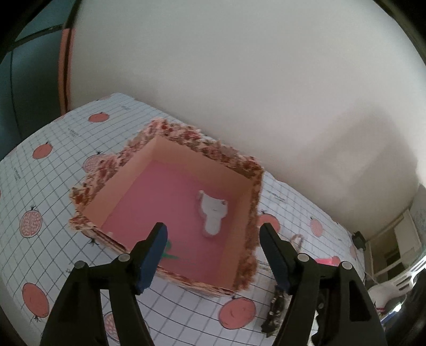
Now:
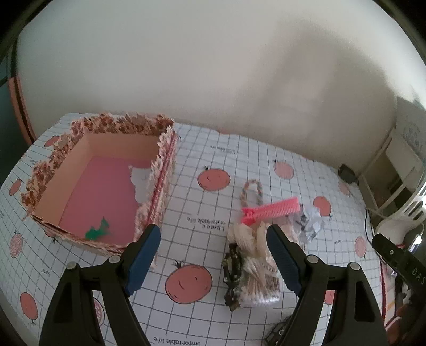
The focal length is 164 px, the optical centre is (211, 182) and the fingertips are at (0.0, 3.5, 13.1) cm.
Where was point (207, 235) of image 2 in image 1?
[258, 274]
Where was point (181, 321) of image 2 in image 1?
[225, 343]
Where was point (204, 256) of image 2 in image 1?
[253, 291]
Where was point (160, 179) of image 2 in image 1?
[252, 226]
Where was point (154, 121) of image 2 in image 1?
[244, 160]
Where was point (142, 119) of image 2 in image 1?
[232, 152]
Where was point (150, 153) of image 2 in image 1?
[226, 186]
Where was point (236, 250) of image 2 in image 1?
[283, 292]
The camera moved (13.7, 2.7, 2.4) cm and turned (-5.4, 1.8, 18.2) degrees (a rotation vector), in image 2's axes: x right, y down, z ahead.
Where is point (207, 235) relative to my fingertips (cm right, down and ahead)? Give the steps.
Match in image 1: (258, 274)
Lens distortion: too large to triangulate
Depth ≈ 26.7 cm
Right of the camera ≈ -0.7 cm
Down from the camera ≈ 8.9 cm
Offset = (right, down, depth) − fingertips = (-0.7, 8.9, 26.7) − (0.0, 3.5, 13.1) = (-0.7, 5.4, 13.6) cm
Between the fingers? no
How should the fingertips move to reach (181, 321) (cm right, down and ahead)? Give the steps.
Match in image 1: (225, 343)
Lens distortion: too large to triangulate
Depth ≈ 16.8 cm
Right of the camera ≈ -4.3 cm
Down from the camera ≈ 19.7 cm
Offset = (right, down, depth) − fingertips = (-4.3, 19.7, 16.8) − (0.0, 3.5, 13.1) = (-4.3, 16.2, 3.7) cm
Between the fingers? no
